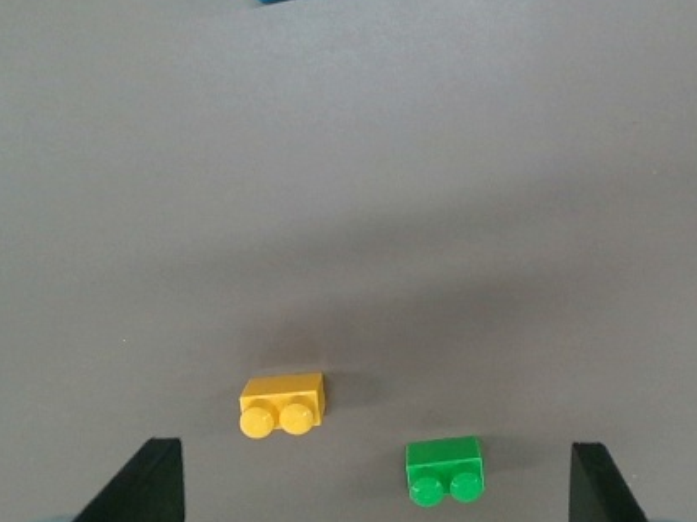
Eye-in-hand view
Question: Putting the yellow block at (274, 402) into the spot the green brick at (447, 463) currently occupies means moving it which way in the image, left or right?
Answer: right

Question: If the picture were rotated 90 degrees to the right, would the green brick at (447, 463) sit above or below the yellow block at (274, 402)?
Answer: below

